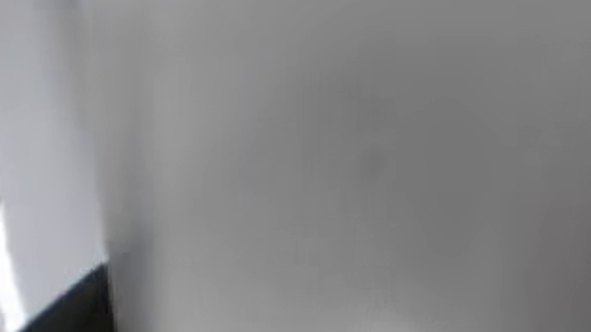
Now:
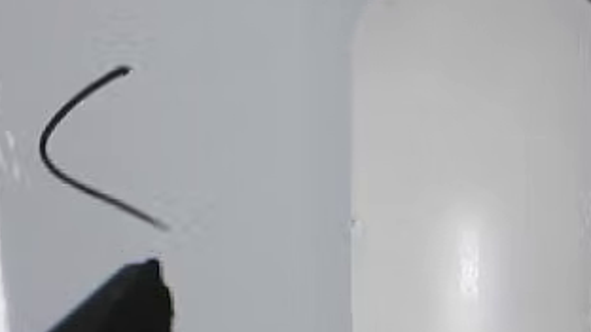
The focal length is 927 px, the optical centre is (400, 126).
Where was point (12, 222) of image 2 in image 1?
out of view
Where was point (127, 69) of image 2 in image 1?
out of view
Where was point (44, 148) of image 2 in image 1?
out of view
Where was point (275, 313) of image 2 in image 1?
out of view
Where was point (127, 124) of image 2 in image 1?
out of view
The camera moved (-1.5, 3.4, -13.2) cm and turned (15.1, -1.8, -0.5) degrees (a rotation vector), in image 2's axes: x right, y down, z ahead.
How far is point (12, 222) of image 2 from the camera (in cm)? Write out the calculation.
Same point in image 1: out of view, so can't triangulate
Estimated depth ≈ 29.1 cm
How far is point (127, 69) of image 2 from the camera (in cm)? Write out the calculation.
Same point in image 1: out of view, so can't triangulate
Estimated depth ≈ 27.4 cm
